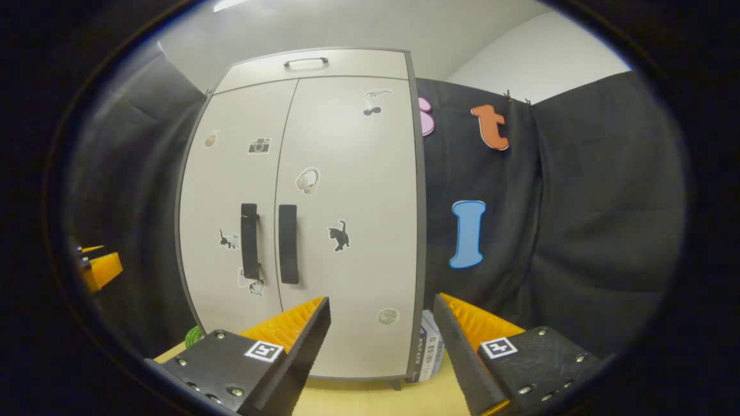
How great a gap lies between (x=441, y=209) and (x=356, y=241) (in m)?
0.567

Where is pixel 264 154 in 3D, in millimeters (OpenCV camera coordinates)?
(-202, -115, 342)

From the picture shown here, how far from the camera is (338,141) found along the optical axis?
0.354 metres

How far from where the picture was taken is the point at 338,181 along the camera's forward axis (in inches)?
13.64

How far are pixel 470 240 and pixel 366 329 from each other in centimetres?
64.0

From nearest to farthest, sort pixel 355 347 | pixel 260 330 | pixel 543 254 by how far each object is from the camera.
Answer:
pixel 260 330, pixel 355 347, pixel 543 254

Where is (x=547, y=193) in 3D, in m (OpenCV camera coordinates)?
(0.759, -0.079, 0.634)

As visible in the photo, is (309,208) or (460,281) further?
(460,281)

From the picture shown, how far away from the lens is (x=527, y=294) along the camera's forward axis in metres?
0.638

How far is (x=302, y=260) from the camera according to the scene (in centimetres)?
33.0

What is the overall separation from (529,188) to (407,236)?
29.35 inches

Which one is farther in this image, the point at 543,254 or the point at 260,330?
the point at 543,254

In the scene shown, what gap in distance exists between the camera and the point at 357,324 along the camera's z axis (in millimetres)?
326

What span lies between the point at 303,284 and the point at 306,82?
1.556ft

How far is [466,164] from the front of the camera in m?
0.800

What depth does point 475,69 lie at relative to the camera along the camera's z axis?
1118mm

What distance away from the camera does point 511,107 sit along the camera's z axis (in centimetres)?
76.2

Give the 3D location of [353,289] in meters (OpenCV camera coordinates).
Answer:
(-0.029, 0.161, 0.331)

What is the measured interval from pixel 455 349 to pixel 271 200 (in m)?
0.354

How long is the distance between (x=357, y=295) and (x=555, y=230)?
2.638ft

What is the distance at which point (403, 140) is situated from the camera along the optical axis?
0.360 meters

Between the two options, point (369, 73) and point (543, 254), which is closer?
point (369, 73)

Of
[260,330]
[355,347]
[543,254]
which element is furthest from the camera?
[543,254]
